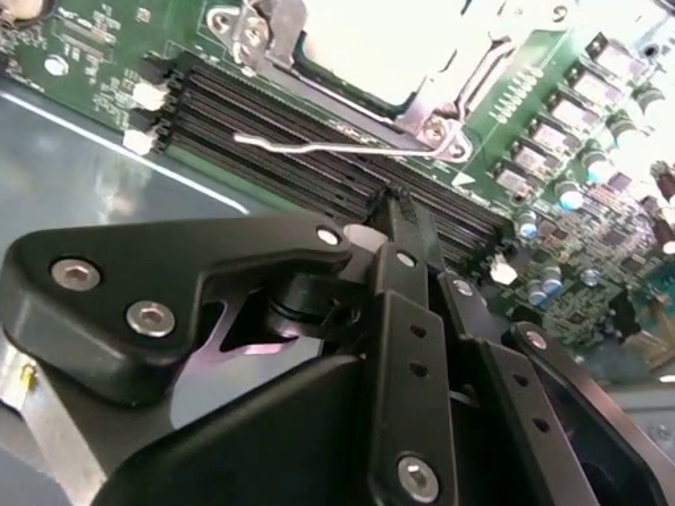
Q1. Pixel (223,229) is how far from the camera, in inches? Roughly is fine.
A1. 4 in

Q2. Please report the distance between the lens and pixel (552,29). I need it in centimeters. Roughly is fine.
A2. 16 cm

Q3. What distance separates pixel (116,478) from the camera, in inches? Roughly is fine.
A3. 2 in

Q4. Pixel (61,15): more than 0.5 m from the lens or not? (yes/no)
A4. No

